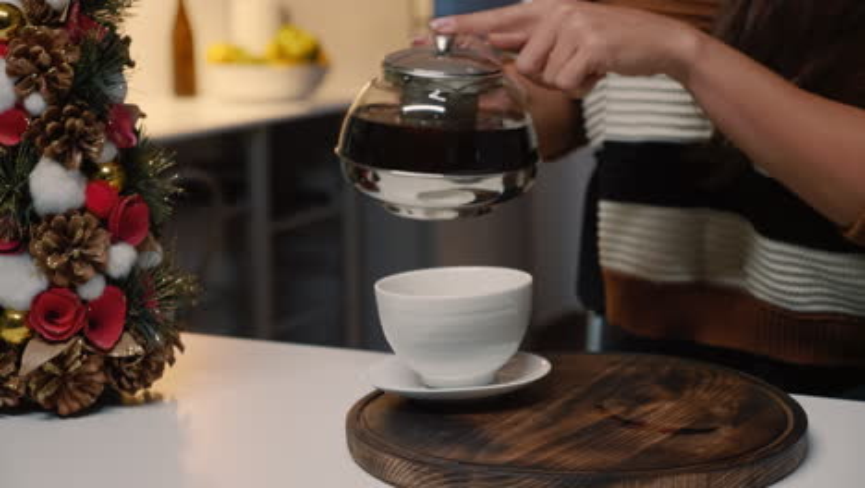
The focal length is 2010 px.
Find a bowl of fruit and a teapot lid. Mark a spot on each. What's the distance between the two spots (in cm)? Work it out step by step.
Bowl of fruit: at (268, 69), depth: about 342.8 cm
Teapot lid: at (442, 61), depth: about 147.6 cm
Difference in the image plane: about 33.1 cm
Depth difference = 342.8 - 147.6 = 195.2 cm
Distance = sqrt(difference in the image plane^2 + depth difference^2) = sqrt(33.1^2 + 195.2^2) = 198.0 cm
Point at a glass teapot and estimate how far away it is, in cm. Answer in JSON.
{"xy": [440, 134], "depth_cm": 147.4}
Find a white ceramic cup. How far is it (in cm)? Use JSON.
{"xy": [455, 320], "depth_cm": 140.0}
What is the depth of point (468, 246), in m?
4.283
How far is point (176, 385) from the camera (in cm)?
155.5
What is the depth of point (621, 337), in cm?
207.2
